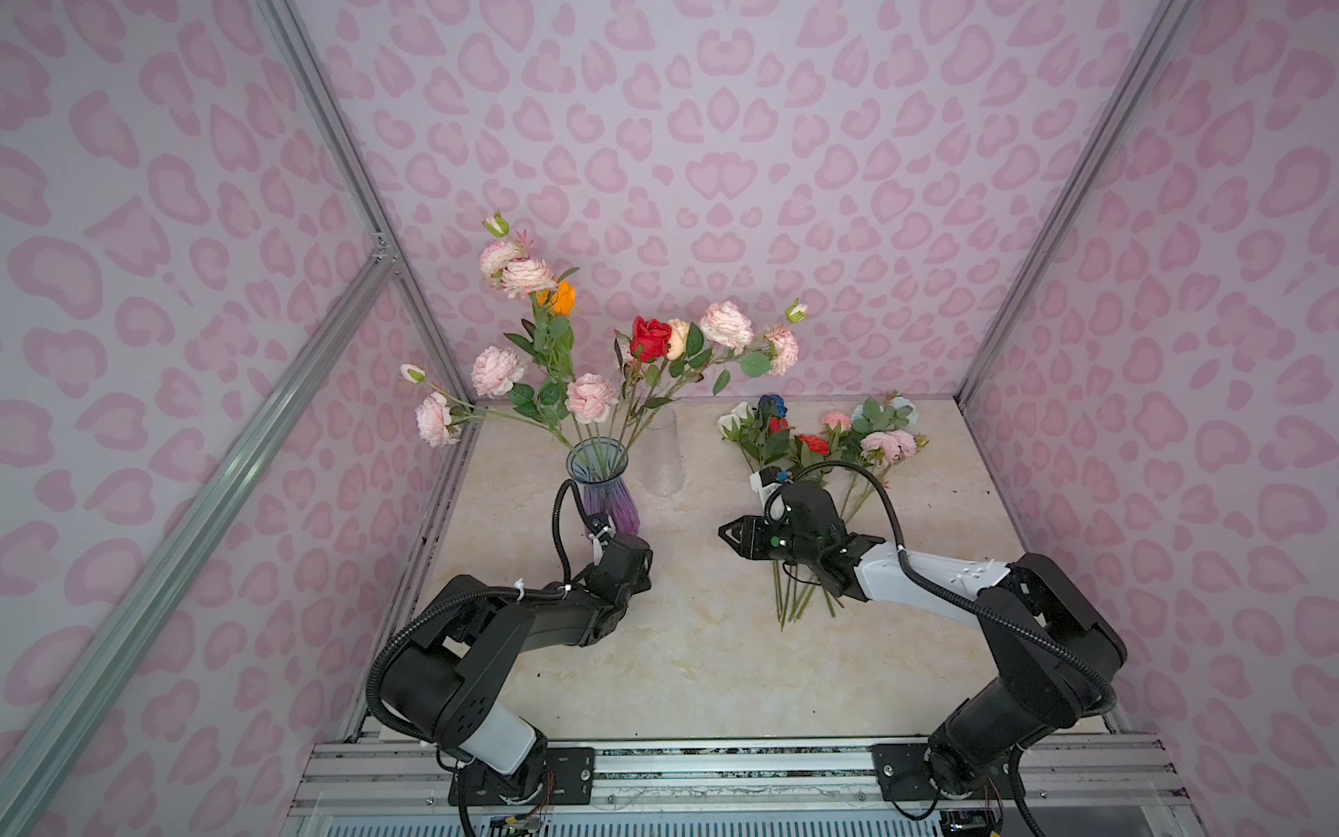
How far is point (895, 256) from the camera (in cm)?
100.7
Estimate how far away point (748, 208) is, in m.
0.937
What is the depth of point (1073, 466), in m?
0.943
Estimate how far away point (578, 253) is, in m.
0.993
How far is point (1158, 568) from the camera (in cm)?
77.6
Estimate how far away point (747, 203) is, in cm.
93.0
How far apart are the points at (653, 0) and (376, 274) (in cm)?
60.6
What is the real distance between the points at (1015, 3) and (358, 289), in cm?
106.5
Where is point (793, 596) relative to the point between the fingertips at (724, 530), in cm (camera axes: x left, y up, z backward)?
-12.3, -12.0, -2.7
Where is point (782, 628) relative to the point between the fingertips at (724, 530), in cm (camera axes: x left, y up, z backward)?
-9.7, -16.6, 0.3
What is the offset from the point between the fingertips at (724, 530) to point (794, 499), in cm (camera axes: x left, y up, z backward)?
-8.3, 7.1, 17.9
